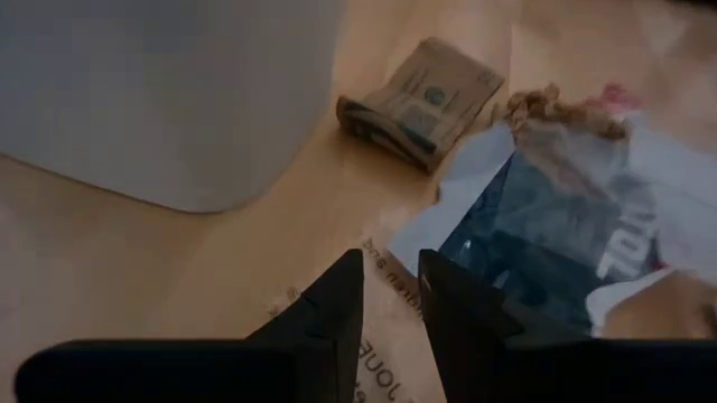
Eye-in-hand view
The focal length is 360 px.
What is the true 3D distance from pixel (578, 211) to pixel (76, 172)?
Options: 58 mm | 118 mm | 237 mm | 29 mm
237 mm
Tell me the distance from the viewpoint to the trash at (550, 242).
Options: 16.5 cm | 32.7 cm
16.5 cm
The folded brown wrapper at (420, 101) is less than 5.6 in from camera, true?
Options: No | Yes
No
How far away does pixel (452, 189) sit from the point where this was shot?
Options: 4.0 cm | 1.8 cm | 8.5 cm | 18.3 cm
18.3 cm
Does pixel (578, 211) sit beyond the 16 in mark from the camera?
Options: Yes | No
No
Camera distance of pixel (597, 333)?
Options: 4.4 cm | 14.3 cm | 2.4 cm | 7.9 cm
14.3 cm
